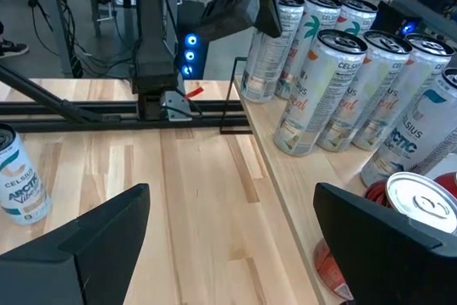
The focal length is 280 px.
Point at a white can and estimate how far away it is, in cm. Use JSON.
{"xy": [444, 117], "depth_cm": 25.9}
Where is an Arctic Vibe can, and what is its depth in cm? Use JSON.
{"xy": [269, 49], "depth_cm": 38.8}
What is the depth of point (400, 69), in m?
0.304
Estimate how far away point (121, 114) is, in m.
0.589
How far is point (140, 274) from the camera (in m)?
0.384
